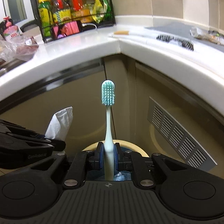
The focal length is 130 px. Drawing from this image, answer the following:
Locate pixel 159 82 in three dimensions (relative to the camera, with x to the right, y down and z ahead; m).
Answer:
(0.104, -0.065, 0.267)

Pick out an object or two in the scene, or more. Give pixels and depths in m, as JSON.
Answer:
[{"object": "white L-shaped counter", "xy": [83, 51], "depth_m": 0.278}, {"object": "plastic bag", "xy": [12, 50], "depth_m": 0.405}, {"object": "lit phone", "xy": [66, 30], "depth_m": 0.537}, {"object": "tissue", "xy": [60, 124], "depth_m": 0.208}, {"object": "vent grille", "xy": [177, 136], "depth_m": 0.270}, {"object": "bottle rack", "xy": [74, 15], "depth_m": 0.525}]

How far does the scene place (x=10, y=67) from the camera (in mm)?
519

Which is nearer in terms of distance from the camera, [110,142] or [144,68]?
[110,142]

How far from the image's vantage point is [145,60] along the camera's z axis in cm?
24.4

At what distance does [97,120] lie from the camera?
0.450m

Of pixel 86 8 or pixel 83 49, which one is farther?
pixel 86 8

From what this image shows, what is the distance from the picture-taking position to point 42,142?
15.5 cm

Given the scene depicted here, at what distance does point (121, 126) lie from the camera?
1.739ft

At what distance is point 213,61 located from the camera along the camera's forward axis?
136 millimetres

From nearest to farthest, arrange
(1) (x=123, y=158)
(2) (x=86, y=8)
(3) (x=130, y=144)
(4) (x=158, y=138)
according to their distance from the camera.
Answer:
(1) (x=123, y=158)
(4) (x=158, y=138)
(3) (x=130, y=144)
(2) (x=86, y=8)

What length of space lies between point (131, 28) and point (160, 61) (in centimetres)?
37.3

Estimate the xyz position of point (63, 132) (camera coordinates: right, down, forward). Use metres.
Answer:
(-0.083, 0.036, 0.211)

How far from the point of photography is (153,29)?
361 millimetres

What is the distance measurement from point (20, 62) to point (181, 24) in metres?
0.818

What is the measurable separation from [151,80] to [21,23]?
3.113 feet

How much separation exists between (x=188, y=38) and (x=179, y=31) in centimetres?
10.4

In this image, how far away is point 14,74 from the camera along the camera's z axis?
0.819 ft
